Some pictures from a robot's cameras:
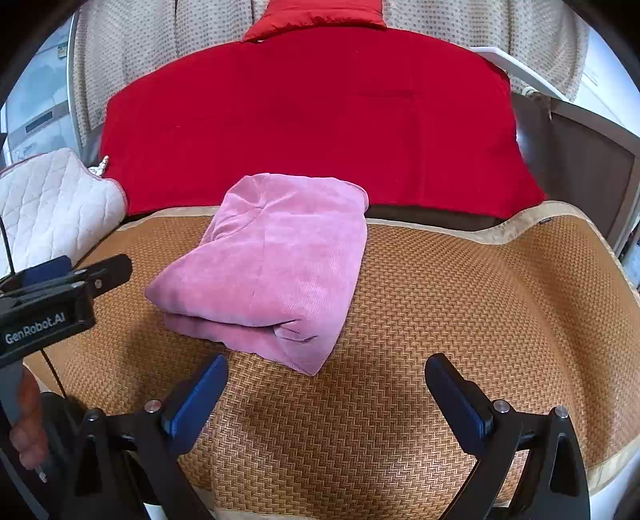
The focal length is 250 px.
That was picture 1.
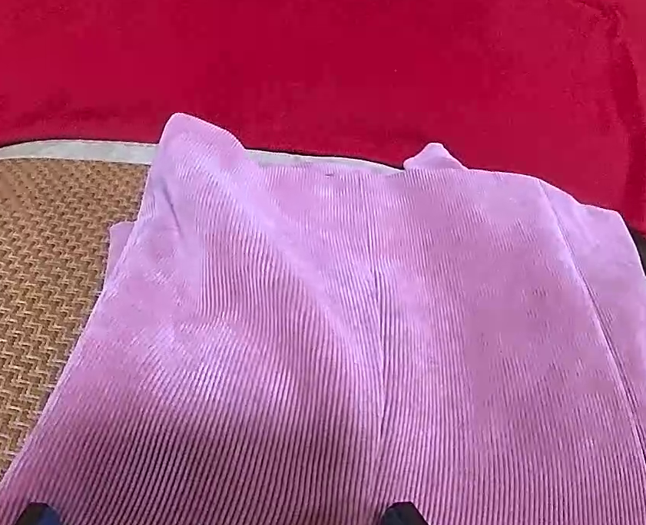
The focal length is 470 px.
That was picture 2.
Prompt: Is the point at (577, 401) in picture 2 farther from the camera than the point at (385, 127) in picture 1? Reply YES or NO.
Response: NO

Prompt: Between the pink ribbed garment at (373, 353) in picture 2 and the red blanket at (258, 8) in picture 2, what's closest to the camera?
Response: the pink ribbed garment

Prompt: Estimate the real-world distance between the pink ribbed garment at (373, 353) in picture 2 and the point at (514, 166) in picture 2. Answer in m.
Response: ~0.308 m

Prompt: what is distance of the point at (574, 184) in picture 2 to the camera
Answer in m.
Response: ~0.393 m

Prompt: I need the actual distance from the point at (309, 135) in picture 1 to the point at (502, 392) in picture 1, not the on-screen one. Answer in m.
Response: ~0.579 m

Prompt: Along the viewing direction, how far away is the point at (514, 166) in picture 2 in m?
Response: ~0.390 m

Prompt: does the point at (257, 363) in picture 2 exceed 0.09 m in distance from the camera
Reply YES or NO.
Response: YES

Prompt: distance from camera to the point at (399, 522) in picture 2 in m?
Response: ~0.096 m

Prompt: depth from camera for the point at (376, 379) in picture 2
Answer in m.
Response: ~0.142 m

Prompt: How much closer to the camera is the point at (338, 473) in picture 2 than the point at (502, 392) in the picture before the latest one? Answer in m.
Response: 0.111 m

